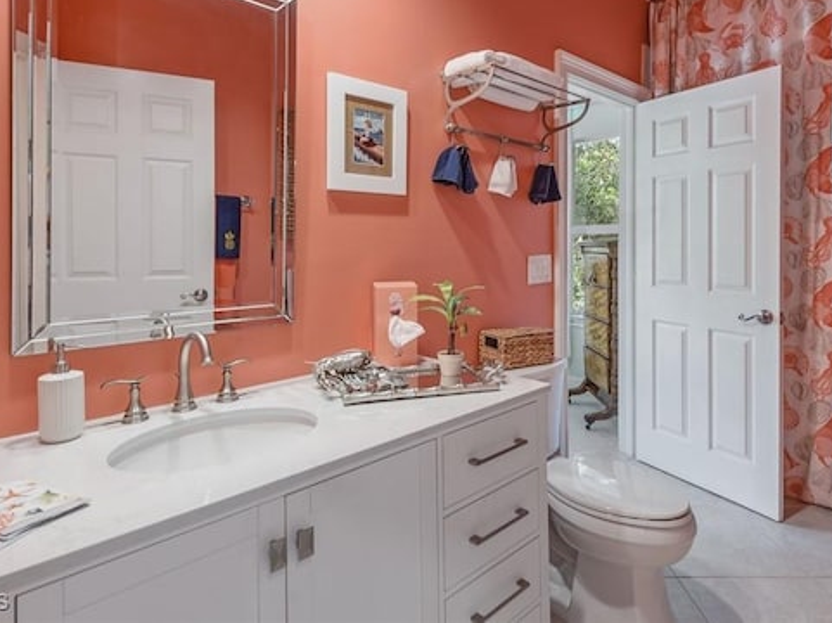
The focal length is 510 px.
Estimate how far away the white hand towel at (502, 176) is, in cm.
202.5
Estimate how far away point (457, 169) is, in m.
1.839
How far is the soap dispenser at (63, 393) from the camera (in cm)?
101.0
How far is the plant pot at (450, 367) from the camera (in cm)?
150.3
